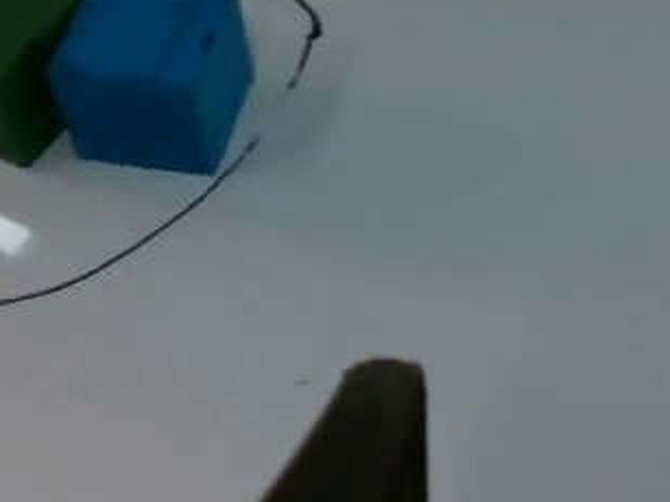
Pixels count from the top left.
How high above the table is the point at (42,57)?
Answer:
Its height is 0.044 m.
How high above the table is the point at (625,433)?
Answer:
It's 0.000 m up.
